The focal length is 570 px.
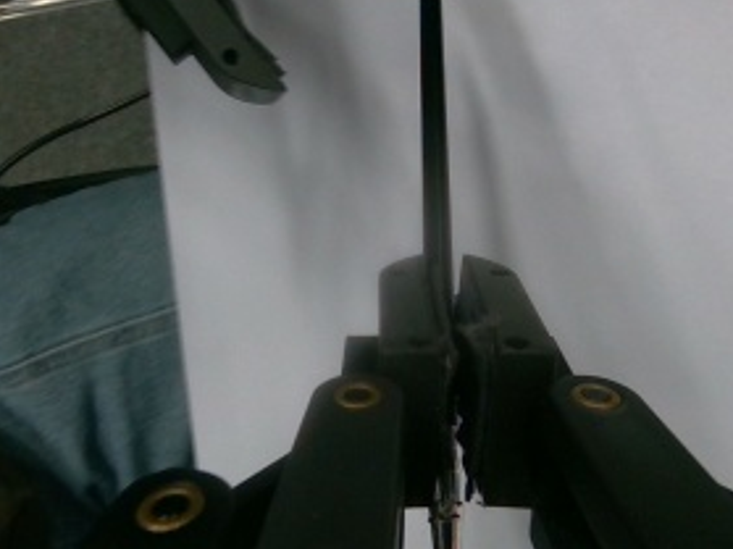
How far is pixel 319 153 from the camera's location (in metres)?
0.223

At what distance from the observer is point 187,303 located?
0.205 meters

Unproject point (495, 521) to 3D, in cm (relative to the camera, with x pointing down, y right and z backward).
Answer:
(7.5, 3.9, -17.0)

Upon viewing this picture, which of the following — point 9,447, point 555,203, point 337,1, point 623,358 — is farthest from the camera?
point 9,447

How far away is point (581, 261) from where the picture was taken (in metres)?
0.196

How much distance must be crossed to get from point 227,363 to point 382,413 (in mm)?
137

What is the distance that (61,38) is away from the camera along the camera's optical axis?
1.152m

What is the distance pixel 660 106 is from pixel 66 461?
0.315 meters

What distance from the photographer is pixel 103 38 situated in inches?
45.01

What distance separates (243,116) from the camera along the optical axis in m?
0.232

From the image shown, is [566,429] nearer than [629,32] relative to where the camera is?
Yes

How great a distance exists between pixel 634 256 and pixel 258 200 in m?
0.137

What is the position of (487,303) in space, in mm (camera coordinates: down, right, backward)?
(5, 19, -88)

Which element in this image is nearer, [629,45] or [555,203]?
[555,203]

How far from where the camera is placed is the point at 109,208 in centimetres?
31.2

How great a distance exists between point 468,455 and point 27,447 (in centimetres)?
27.8

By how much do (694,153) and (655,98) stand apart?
2.7cm

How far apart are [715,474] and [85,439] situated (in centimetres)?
27.6

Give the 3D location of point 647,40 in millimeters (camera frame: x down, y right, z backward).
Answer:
(-94, 114, -227)

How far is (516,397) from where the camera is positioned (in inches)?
3.00

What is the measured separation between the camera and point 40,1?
1.193 metres

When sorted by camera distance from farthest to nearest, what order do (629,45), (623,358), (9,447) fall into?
(9,447) → (629,45) → (623,358)

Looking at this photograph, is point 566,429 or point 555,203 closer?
point 566,429
